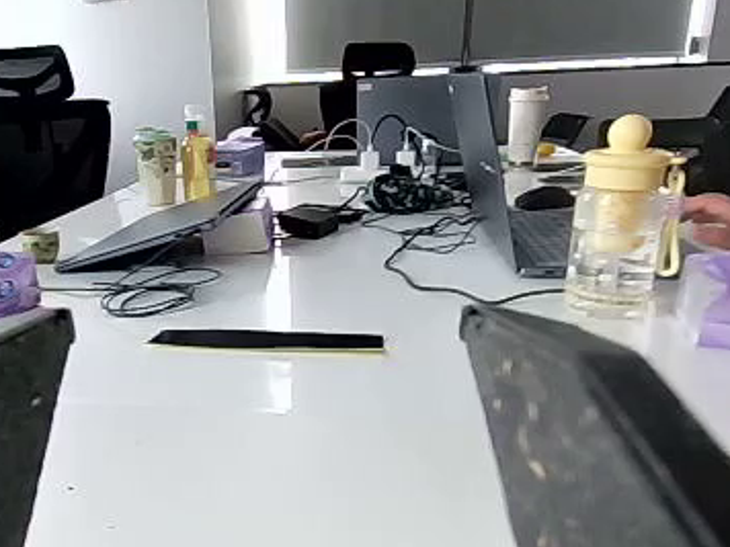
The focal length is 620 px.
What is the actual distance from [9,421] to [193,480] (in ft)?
1.03

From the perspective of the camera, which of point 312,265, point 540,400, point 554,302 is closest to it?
point 540,400

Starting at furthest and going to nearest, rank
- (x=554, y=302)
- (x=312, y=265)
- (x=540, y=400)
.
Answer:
(x=312, y=265)
(x=554, y=302)
(x=540, y=400)

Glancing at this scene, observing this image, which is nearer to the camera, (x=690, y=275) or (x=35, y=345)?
(x=35, y=345)

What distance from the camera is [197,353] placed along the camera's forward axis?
54.2 cm

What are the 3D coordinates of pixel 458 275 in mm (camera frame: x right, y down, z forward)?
(108, 3, 758)

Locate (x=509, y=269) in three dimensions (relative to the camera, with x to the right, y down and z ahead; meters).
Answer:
(0.170, -0.004, 0.774)

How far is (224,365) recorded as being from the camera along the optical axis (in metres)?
0.52

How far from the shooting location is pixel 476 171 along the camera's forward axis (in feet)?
2.91

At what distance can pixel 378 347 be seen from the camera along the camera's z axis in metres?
0.56

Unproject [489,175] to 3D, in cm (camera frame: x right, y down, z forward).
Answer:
(14.9, -12.0, 79.1)

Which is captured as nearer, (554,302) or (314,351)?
(314,351)

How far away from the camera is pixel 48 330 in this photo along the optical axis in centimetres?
8.9

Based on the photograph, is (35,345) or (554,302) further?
(554,302)

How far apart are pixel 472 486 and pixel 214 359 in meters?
0.25

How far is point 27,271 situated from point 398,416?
43.9 centimetres

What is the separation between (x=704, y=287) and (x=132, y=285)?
0.58 m

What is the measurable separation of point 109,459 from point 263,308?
28.8 centimetres

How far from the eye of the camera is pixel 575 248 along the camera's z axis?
64.1 centimetres

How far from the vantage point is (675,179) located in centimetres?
61.5

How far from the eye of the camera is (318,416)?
1.450 feet

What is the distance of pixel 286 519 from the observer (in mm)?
338

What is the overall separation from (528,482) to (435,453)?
0.33m
